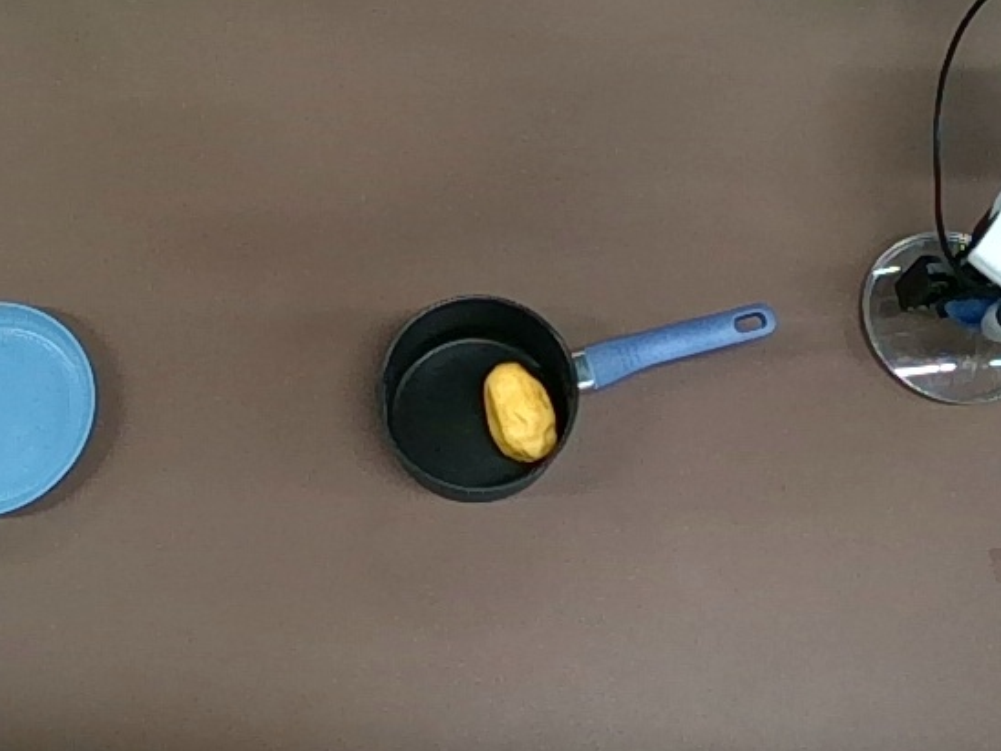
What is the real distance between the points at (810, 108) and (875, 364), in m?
0.27
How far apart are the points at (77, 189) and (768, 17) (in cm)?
71.2
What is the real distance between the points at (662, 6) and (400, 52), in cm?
27.2
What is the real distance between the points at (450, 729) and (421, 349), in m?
0.33
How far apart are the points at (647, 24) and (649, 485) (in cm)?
47.3
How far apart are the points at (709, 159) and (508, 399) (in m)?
0.34
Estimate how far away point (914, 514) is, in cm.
105.2
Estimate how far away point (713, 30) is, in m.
1.21
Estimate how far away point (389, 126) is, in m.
1.18
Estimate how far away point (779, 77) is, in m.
1.19
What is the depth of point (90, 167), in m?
1.16
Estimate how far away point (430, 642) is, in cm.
102.0
